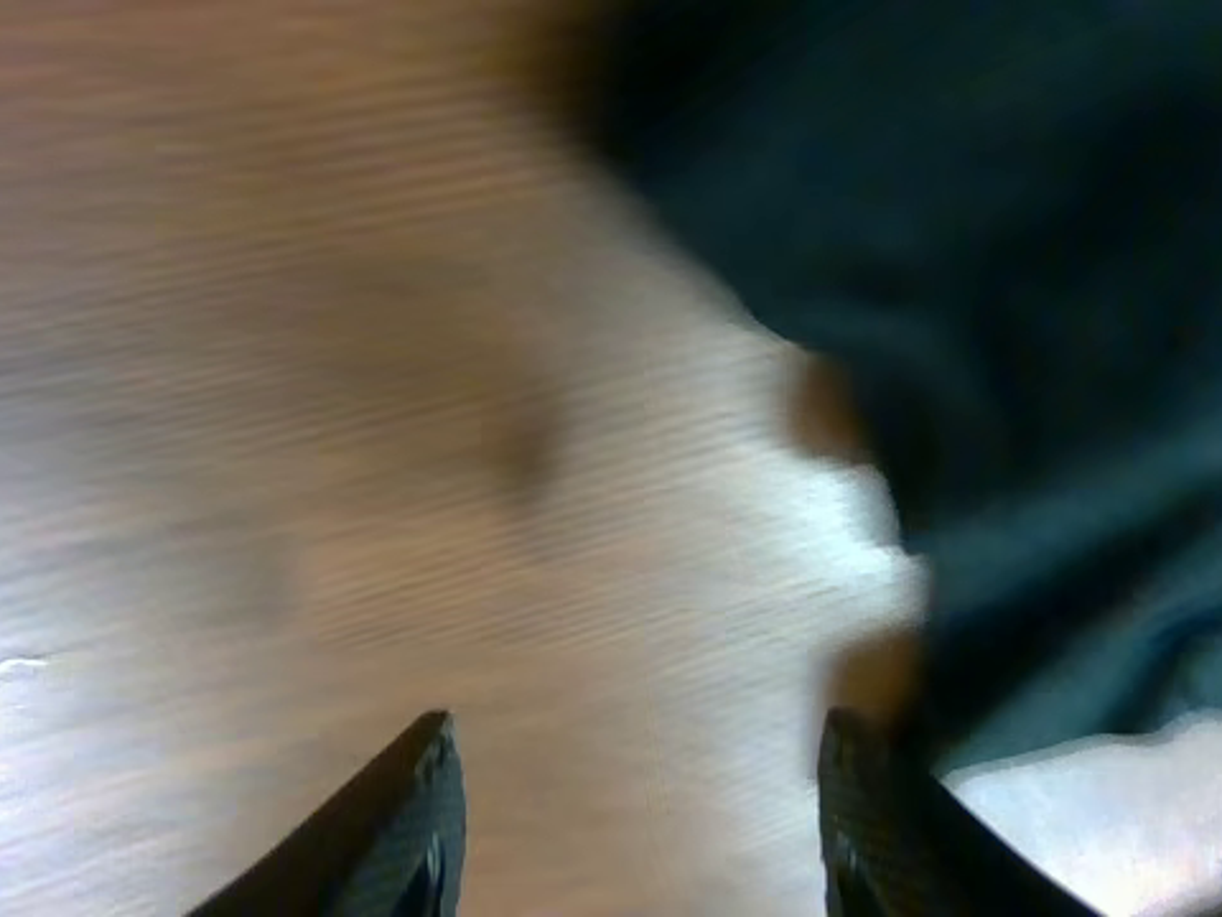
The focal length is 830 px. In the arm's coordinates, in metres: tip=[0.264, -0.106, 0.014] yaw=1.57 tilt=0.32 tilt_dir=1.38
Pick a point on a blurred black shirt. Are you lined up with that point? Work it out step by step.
Blurred black shirt: pixel (1103, 334)
Where the gripper would land: (579, 601)
Error right in the image ≈ 0.082 m
Error up in the image ≈ 0.033 m
Image right, in the arm's axes = (cos(yaw), sin(yaw)) = (cos(1.57), sin(1.57)) = (0.001, 1.000)
Image up, in the arm's axes = (-sin(yaw), cos(yaw)) = (-1.000, 0.001)
Move = error right × image right + error up × image up = 0.082 × (0.001, 1.000) + 0.033 × (-1.000, 0.001) = (-0.033, 0.082) m
Goal = tip + move = (0.264, -0.106) + (-0.033, 0.082) = (0.231, -0.024) m
Distance to move = √((-0.033)² + 0.082²) = 0.088 m
Lined up (within 0.02 m)? 0.088 ≥ 0.02, so no
